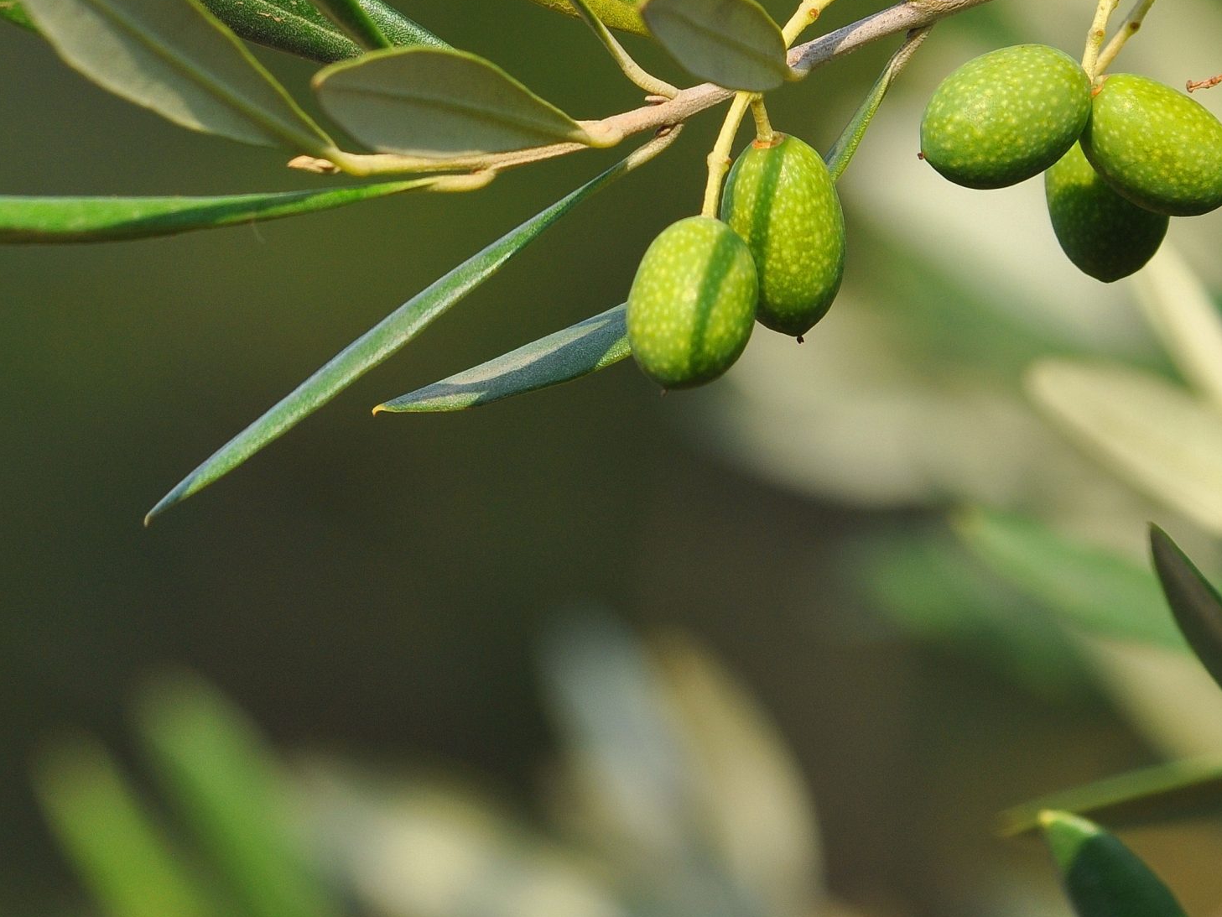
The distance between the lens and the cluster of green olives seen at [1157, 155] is 211 mm.
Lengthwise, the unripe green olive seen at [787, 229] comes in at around 20 mm.
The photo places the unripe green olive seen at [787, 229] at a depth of 212 mm.
